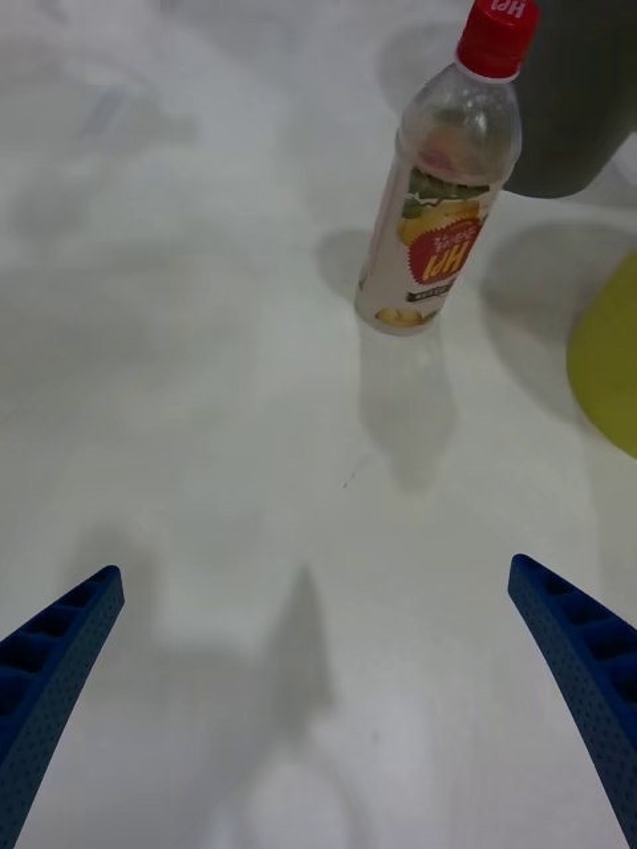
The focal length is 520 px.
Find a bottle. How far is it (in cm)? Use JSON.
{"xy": [438, 198], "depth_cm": 28.4}
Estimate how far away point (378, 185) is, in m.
0.471
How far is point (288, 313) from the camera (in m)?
0.400
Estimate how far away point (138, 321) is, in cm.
38.2
